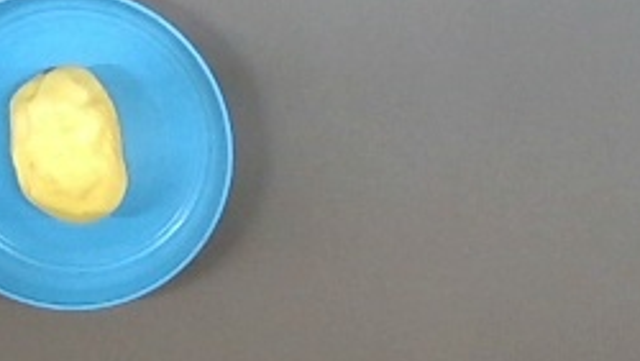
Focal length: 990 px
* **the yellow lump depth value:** 55 cm
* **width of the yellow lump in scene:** 6 cm
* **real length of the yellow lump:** 9 cm
